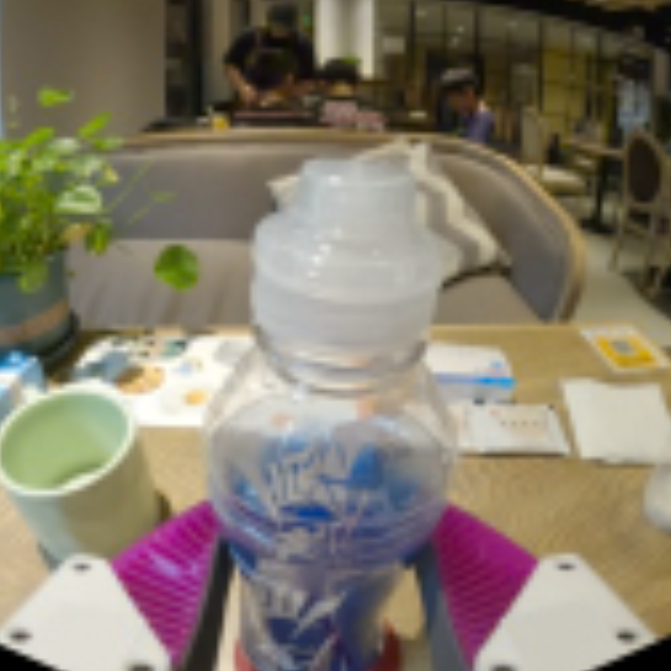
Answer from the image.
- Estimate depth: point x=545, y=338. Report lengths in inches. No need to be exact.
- Point x=545, y=338 sits 20 in from the camera.
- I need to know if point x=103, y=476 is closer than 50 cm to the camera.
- yes
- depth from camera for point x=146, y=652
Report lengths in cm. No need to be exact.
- The depth of point x=146, y=652 is 6 cm.
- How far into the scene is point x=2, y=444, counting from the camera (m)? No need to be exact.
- The camera is separated from point x=2, y=444 by 0.23 m.
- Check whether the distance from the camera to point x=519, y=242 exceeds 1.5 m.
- no
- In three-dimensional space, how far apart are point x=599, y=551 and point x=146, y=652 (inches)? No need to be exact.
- The segment joining point x=599, y=551 and point x=146, y=652 has a length of 12 in.
